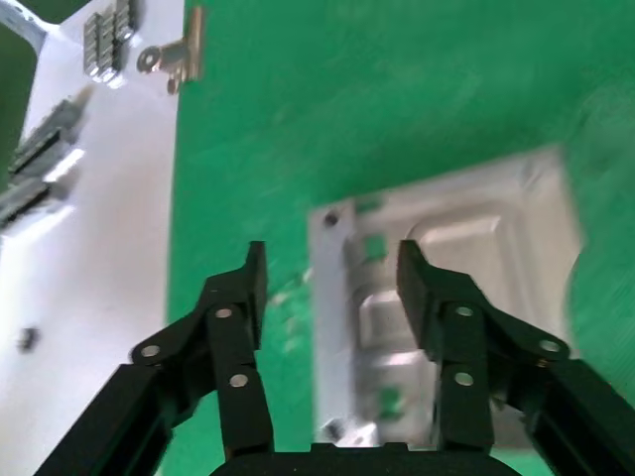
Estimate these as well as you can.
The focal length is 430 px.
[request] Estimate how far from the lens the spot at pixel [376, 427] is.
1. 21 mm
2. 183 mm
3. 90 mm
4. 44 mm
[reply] 2
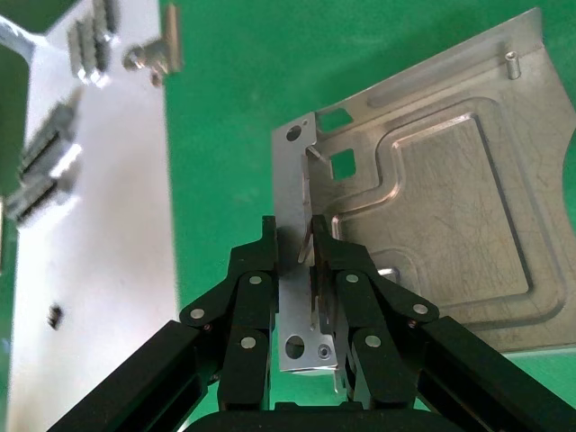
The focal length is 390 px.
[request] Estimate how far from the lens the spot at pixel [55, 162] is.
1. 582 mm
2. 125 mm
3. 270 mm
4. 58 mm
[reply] 1
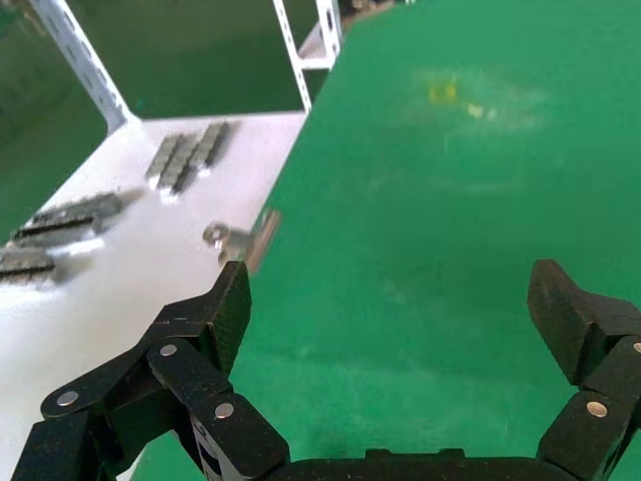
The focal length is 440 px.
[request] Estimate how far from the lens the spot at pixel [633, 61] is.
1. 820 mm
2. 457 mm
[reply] 2
